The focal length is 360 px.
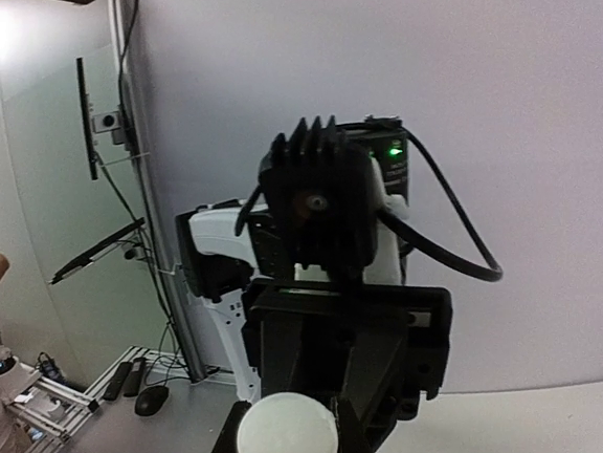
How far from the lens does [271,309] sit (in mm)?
158

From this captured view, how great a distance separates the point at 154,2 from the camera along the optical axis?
0.585 m

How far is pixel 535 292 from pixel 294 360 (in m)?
0.613

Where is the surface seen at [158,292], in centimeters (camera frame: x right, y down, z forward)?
(-34.0, 15.5, 80.1)

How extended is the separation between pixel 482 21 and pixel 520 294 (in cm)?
47.7

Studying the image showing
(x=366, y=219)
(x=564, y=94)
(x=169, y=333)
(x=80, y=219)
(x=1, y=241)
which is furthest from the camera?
(x=1, y=241)

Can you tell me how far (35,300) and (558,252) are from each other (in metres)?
2.163

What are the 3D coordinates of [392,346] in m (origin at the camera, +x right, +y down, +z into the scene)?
(0.035, 0.047, 0.132)

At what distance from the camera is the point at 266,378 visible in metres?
0.135

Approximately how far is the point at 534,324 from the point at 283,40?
0.696 m

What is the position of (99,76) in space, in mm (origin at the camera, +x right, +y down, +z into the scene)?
(-419, -317, 628)

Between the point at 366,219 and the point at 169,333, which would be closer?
the point at 366,219

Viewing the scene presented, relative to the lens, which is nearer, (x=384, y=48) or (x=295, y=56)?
(x=384, y=48)

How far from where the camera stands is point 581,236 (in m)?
0.510

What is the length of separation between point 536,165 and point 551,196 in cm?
6.2

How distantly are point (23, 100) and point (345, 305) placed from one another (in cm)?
167.0

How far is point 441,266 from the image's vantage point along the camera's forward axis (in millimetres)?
600

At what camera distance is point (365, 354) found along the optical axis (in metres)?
0.132

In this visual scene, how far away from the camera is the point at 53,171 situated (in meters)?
1.212

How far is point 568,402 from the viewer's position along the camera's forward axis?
1.803 ft

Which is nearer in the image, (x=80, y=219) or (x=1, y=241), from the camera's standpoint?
(x=80, y=219)

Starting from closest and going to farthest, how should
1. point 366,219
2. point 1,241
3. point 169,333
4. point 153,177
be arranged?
1. point 366,219
2. point 153,177
3. point 169,333
4. point 1,241

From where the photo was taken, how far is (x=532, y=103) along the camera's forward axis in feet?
1.562
